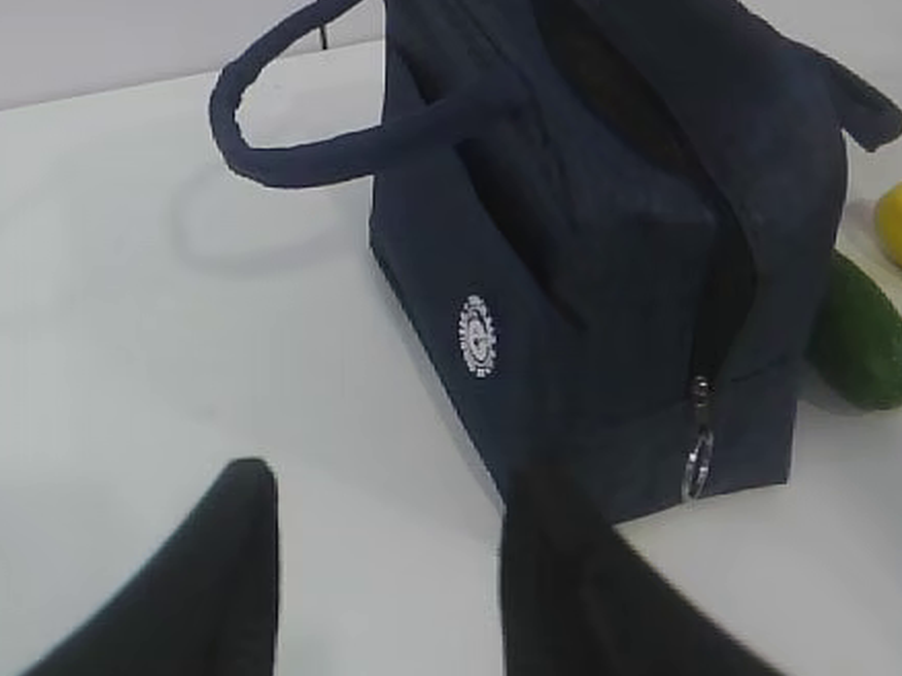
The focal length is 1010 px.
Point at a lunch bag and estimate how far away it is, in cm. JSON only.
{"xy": [604, 157], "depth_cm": 34.1}
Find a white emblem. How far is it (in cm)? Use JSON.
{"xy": [476, 322], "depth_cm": 42.7}
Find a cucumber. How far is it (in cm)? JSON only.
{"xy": [865, 349], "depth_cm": 46.6}
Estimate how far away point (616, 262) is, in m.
0.34
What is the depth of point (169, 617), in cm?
8.3
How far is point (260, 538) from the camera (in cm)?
10.3
